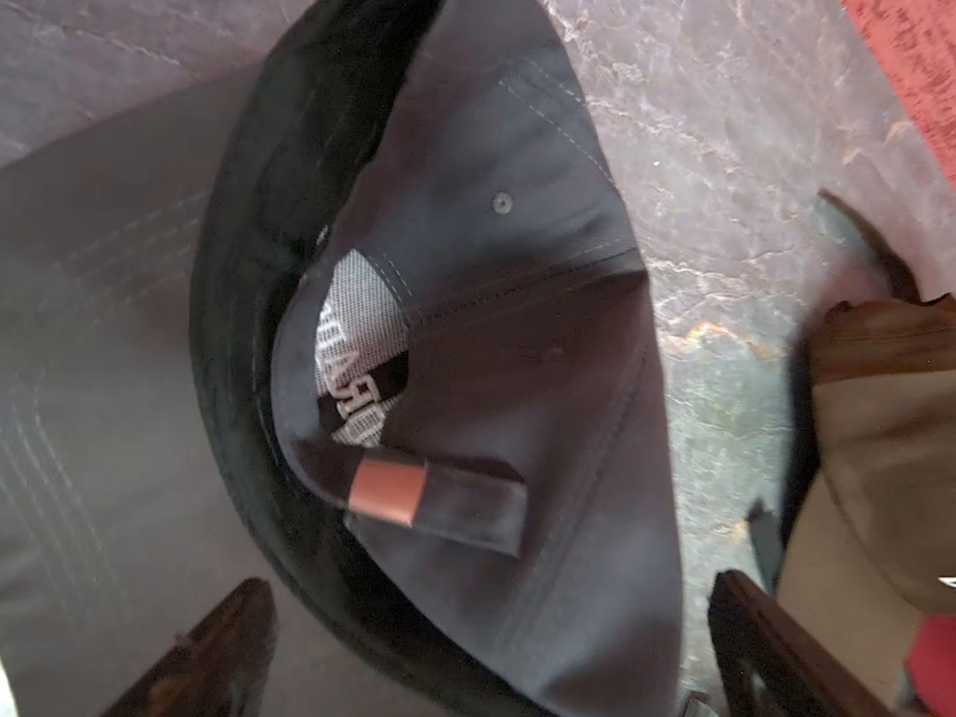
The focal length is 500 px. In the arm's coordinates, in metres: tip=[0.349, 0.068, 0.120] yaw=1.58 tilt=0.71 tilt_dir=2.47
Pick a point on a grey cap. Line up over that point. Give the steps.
Grey cap: pixel (518, 307)
Spot straight below the gripper: (410, 523)
Gap right in the picture: about 0.050 m
Gap up in the picture: about 0.059 m
Picture right, in the arm's axes = (cos(yaw), sin(yaw)) = (cos(1.58), sin(1.58)) = (-0.009, 1.000)
Picture up, in the arm's axes = (-sin(yaw), cos(yaw)) = (-1.000, -0.009)
Move = gap right * picture right + gap up * picture up = 0.050 * (-0.009, 1.000) + 0.059 * (-1.000, -0.009) = (-0.059, 0.049) m
New position = tip + move = (0.349, 0.068) + (-0.059, 0.049) = (0.290, 0.117) m
Length of the move = sqrt((-0.059)^2 + 0.049^2) = 0.077 m
Lined up to begin with (within 0.02 m)? 0.077 >= 0.02, so no
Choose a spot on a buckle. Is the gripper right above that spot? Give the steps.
Buckle: pixel (388, 483)
Spot straight below the gripper: (410, 523)
Gap right in the picture: about -0.004 m
Gap up in the picture: about 0.009 m
Picture right, in the arm's axes = (cos(yaw), sin(yaw)) = (cos(1.58), sin(1.58)) = (-0.009, 1.000)
Picture up, in the arm's axes = (-sin(yaw), cos(yaw)) = (-1.000, -0.009)
Move = gap right * picture right + gap up * picture up = -0.004 * (-0.009, 1.000) + 0.009 * (-1.000, -0.009) = (-0.009, -0.004) m
New position = tip + move = (0.349, 0.068) + (-0.009, -0.004) = (0.340, 0.064) m
Length of the move = sqrt((-0.009)^2 + (-0.004)^2) = 0.010 m
Lined up (within 0.02 m)? 0.010 < 0.02, so yes
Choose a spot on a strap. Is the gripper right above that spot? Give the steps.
Strap: pixel (471, 510)
Spot straight below the gripper: (410, 523)
Gap right in the picture: about 0.015 m
Gap up in the picture: about 0.003 m
Picture right, in the arm's axes = (cos(yaw), sin(yaw)) = (cos(1.58), sin(1.58)) = (-0.009, 1.000)
Picture up, in the arm's axes = (-sin(yaw), cos(yaw)) = (-1.000, -0.009)
Move = gap right * picture right + gap up * picture up = 0.015 * (-0.009, 1.000) + 0.003 * (-1.000, -0.009) = (-0.003, 0.015) m
New position = tip + move = (0.349, 0.068) + (-0.003, 0.015) = (0.346, 0.083) m
Length of the move = sqrt((-0.003)^2 + 0.015^2) = 0.015 m
Lined up (within 0.02 m)? 0.015 < 0.02, so yes
